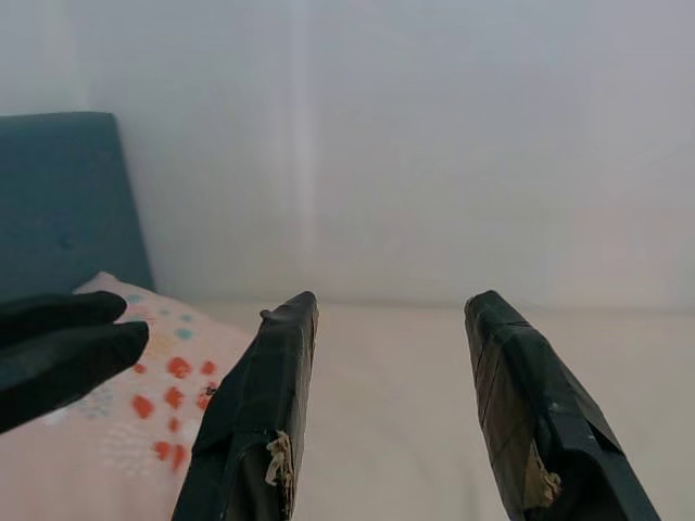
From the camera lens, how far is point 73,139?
30.87 inches

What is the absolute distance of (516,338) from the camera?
0.078 m

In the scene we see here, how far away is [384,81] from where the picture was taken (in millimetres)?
832

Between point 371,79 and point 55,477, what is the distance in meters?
0.757

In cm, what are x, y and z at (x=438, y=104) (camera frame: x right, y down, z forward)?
(17.1, -28.8, 83.2)

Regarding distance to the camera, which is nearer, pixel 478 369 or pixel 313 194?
pixel 478 369

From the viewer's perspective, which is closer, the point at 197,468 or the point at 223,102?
the point at 197,468

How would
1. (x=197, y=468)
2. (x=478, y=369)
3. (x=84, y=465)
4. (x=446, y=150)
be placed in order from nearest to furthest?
(x=197, y=468) → (x=478, y=369) → (x=84, y=465) → (x=446, y=150)

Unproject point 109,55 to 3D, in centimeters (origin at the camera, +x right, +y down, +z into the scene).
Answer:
(-46.3, -39.2, 85.4)

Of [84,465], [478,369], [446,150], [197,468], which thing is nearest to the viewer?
[197,468]

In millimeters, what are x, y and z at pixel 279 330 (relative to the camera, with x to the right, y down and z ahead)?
(-12, 13, 81)

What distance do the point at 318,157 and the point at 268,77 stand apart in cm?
17.8

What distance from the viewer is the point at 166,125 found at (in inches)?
35.06

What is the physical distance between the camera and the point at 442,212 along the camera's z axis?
2.937ft

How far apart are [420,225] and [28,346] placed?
0.793 metres

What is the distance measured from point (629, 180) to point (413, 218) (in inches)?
16.22

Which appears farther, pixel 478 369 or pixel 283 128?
pixel 283 128

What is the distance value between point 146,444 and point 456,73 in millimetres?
767

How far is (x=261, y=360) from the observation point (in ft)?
0.244

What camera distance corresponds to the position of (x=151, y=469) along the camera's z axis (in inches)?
19.35

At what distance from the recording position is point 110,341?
0.196 meters

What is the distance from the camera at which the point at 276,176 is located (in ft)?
2.983
